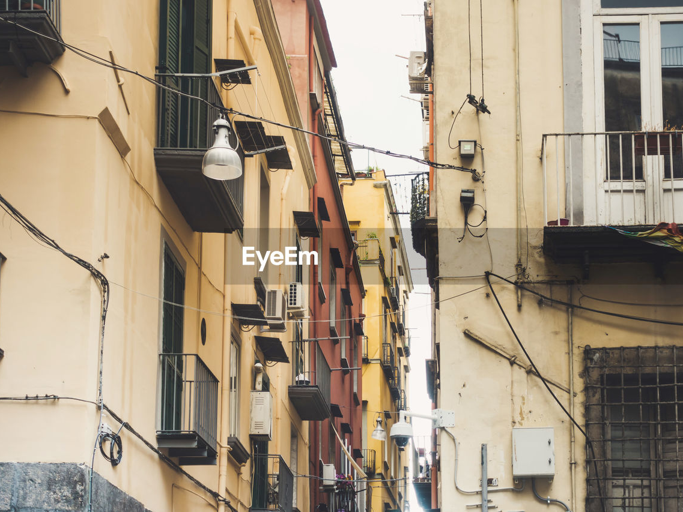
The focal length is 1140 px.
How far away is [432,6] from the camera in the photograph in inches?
595

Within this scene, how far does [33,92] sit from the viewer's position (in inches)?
440

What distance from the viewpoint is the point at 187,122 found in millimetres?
13957

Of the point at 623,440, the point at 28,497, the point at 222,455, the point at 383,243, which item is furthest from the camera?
the point at 383,243

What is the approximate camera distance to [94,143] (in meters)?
11.2

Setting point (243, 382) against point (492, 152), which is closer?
point (492, 152)

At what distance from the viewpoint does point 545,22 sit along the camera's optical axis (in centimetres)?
1433

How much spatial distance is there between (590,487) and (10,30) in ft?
26.1

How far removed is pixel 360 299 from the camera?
125ft

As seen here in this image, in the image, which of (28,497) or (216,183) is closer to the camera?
(28,497)

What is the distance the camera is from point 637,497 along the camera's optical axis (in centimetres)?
1272

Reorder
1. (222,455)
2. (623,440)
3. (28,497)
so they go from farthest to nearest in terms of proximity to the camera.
(222,455) > (623,440) > (28,497)

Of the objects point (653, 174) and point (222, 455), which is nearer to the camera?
point (653, 174)

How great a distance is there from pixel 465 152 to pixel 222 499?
607cm

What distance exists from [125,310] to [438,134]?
4.61 m

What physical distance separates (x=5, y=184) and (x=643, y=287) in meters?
7.39

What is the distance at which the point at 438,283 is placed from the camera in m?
13.8

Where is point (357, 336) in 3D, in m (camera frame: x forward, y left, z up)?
(36.72, -0.50, -2.59)

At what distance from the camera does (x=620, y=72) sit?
46.1ft

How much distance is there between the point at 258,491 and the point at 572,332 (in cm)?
822

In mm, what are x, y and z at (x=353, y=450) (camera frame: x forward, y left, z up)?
(34501, -364, -5893)

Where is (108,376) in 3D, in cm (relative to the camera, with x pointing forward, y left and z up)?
(1120, 229, -119)

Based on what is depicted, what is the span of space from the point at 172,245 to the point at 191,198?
0.63 meters
